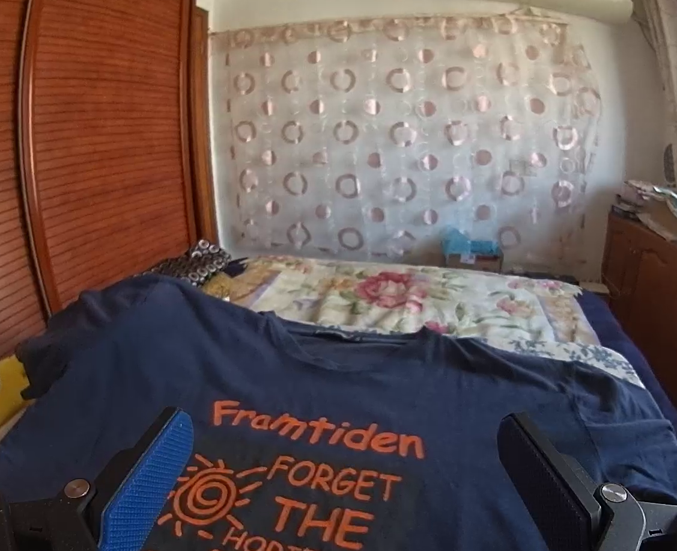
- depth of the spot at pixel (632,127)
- 1.5 m
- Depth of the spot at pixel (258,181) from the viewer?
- 2.2 m
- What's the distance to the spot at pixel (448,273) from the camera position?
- 1.4 m
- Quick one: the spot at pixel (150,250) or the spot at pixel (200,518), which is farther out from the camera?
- The spot at pixel (150,250)
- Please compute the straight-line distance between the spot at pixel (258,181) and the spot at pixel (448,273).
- 1.4 m
